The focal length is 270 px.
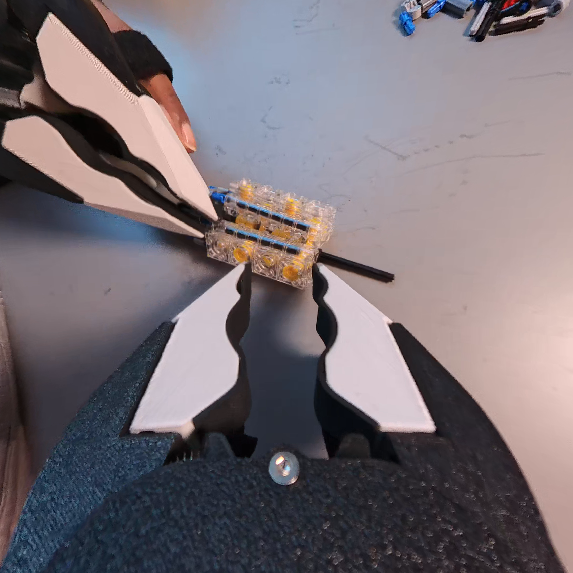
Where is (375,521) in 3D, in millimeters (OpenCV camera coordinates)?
(15, 39, 44)

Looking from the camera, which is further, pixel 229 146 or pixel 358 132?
pixel 229 146

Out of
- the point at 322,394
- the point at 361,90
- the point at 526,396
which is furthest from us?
the point at 361,90

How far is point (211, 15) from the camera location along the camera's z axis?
9.69 inches

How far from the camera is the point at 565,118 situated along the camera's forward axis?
0.15m

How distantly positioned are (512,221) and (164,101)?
20.0 centimetres

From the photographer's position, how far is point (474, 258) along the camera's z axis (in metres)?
0.15

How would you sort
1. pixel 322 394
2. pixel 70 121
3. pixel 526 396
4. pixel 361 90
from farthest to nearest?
pixel 361 90 → pixel 70 121 → pixel 526 396 → pixel 322 394

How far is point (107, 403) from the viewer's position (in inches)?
2.61

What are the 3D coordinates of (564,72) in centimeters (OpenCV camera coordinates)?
(15.9, -12.2, 16.0)

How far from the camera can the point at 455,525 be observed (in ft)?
0.14

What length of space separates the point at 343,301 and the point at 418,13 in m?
0.22

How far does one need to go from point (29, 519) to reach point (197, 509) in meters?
0.03

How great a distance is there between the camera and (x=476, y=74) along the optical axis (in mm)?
173

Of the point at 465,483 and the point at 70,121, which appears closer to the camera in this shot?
the point at 465,483

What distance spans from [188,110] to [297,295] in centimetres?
18.3

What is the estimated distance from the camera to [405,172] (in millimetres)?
168

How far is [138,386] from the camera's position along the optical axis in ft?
0.23

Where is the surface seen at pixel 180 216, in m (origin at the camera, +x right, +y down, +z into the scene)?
(-0.060, -0.039, 0.153)

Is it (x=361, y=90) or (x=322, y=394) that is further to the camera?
(x=361, y=90)

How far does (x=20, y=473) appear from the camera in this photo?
0.557ft

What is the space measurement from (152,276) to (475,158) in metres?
0.22

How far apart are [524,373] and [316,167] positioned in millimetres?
162
